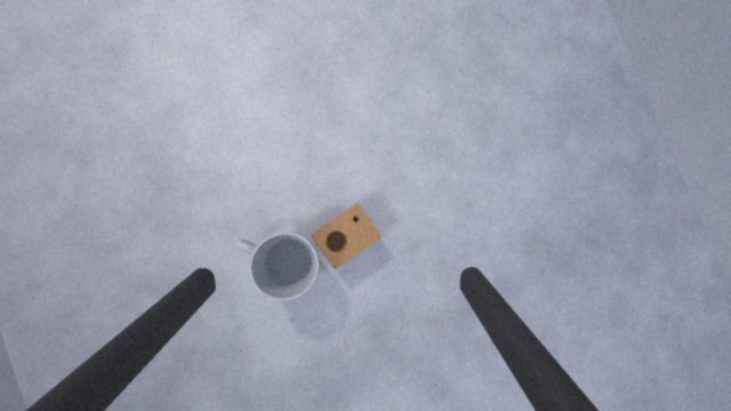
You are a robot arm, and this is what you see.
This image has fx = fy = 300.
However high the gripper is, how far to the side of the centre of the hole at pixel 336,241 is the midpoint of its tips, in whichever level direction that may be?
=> 2.7 cm
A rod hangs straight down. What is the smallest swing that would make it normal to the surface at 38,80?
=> 0 degrees
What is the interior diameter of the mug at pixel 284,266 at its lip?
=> 7.3 cm
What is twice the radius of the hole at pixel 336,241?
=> 2.9 cm
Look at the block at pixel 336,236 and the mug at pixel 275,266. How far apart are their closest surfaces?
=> 0.9 cm
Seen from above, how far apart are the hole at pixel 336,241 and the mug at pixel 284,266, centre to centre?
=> 7.0 cm
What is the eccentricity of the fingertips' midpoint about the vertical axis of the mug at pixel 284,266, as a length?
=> 4.3 cm
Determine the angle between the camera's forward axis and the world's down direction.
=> 12 degrees
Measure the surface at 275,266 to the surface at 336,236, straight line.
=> 9.3 cm
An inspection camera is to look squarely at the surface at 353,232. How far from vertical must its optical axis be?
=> 1 degree
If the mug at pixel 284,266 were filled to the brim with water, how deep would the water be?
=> 7.5 cm
